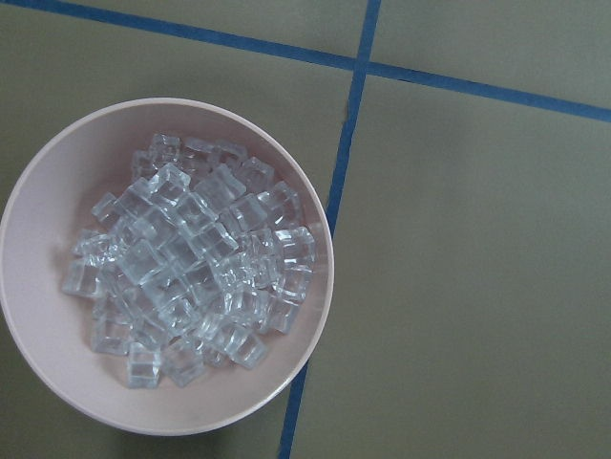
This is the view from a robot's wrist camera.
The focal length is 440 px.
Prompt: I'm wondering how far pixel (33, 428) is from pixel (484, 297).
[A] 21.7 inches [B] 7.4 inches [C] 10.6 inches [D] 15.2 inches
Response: [D] 15.2 inches

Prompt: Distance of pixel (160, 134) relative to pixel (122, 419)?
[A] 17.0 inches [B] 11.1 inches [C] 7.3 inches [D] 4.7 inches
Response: [C] 7.3 inches

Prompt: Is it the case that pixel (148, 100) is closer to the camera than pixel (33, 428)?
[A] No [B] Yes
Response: [B] Yes

